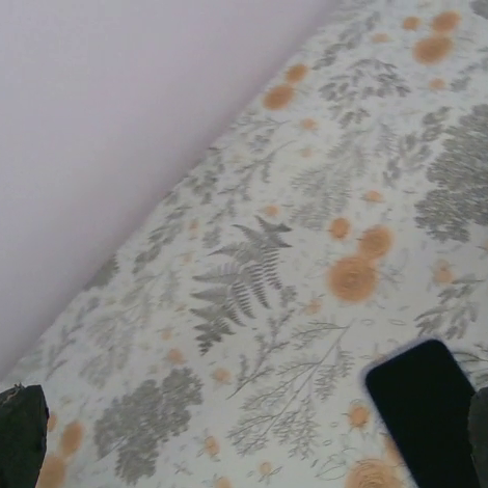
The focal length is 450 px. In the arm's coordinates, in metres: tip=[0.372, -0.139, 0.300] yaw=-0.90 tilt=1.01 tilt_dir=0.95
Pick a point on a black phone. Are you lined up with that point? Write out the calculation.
Black phone: at (418, 386)
Going straight down, the gripper lands at: (416, 473)
Offset right in the image ≈ 0.012 m
Offset up in the image ≈ 0.060 m
Image right, in the arm's axes = (cos(yaw), sin(yaw)) = (cos(-0.90), sin(-0.90)) = (0.622, -0.783)
Image up, in the arm's axes = (-sin(yaw), cos(yaw)) = (0.783, 0.622)
Move = offset right * image right + offset up * image up = 0.012 * (0.622, -0.783) + 0.060 * (0.783, 0.622) = (0.054, 0.028) m
Target = tip + move = (0.372, -0.139) + (0.054, 0.028) = (0.426, -0.111) m
Length of the move = sqrt(0.054^2 + 0.028^2) = 0.061 m
Lined up (within 0.02 m)? 0.061 >= 0.02, so no
